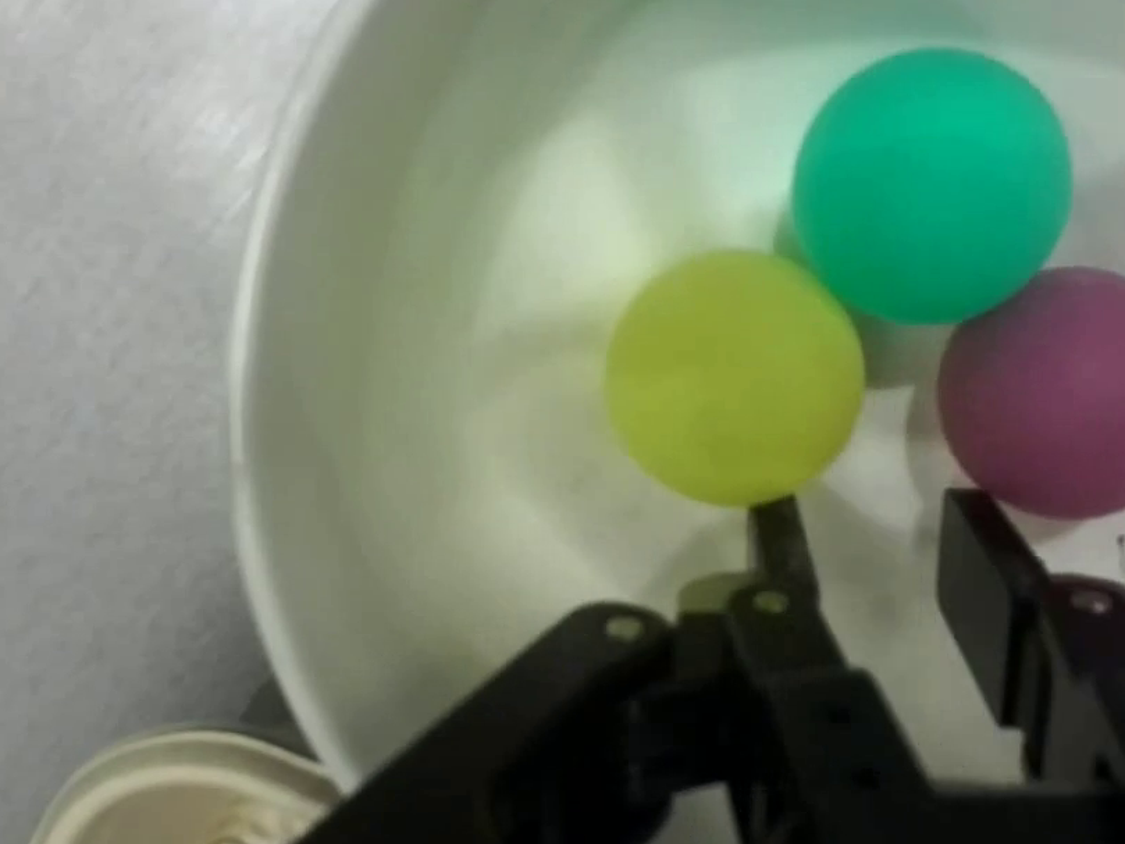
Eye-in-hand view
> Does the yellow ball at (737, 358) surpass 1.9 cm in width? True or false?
True.
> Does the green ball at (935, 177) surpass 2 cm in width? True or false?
True.
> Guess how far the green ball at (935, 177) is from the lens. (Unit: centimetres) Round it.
Roughly 13 cm.
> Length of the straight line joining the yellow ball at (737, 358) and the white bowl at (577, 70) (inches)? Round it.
Roughly 2 in.
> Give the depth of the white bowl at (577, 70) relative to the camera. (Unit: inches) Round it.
Roughly 6 in.
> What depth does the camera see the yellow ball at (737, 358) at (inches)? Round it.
Roughly 6 in.
